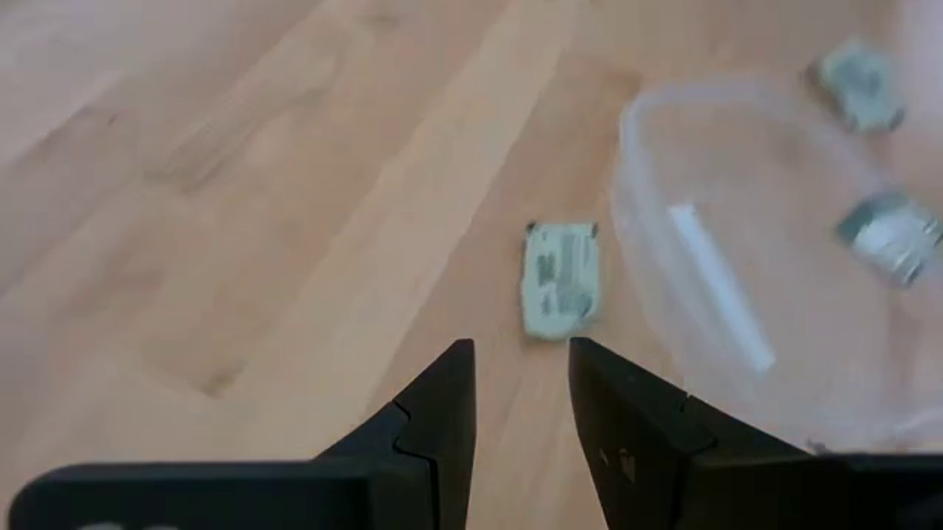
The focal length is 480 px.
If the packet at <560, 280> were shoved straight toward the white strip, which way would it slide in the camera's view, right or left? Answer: right
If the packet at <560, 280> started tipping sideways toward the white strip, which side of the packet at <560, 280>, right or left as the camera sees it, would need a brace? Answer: right
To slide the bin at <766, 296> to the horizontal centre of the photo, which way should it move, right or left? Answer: left
